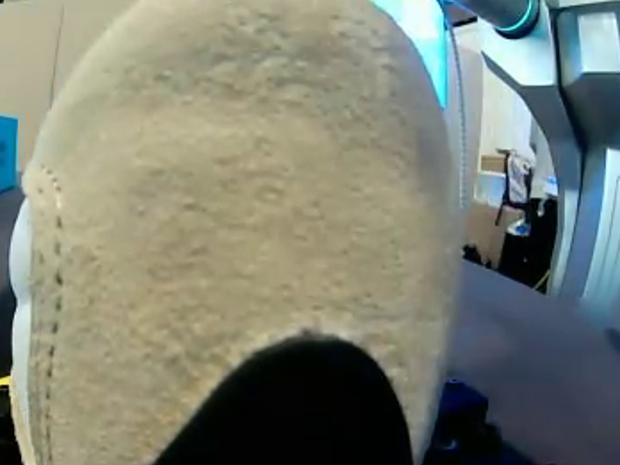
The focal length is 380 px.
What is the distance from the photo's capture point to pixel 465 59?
2773mm

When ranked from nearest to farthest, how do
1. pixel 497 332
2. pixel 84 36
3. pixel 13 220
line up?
pixel 497 332, pixel 13 220, pixel 84 36

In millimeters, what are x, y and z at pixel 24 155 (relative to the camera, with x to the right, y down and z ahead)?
(-1825, -506, 1892)

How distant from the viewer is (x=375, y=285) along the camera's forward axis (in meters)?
0.047

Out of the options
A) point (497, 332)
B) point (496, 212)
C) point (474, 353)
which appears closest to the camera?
point (474, 353)

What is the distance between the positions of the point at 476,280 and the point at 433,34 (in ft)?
6.764

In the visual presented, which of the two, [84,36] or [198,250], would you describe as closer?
[198,250]

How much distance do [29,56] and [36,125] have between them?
19.43 inches

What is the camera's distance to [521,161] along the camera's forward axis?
258.0 cm

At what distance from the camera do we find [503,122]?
2.808 metres

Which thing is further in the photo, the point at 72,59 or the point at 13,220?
the point at 72,59

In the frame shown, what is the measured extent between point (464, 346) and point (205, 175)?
228 mm

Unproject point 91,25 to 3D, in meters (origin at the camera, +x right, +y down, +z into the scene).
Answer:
(-1.296, -1.327, 1.815)

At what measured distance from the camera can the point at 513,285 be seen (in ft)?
1.211

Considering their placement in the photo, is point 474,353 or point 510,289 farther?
point 510,289

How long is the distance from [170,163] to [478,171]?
132.31 inches

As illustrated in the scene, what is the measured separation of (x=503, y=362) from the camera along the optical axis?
20.2 cm

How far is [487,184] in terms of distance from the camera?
288.6 cm

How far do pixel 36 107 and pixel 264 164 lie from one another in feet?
8.531

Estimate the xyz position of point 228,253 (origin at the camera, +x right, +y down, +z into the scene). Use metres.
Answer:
(-0.009, 0.002, 0.040)

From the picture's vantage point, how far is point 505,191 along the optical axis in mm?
2714

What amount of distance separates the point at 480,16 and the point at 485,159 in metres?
2.719

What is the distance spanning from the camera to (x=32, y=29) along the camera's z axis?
1.692 m
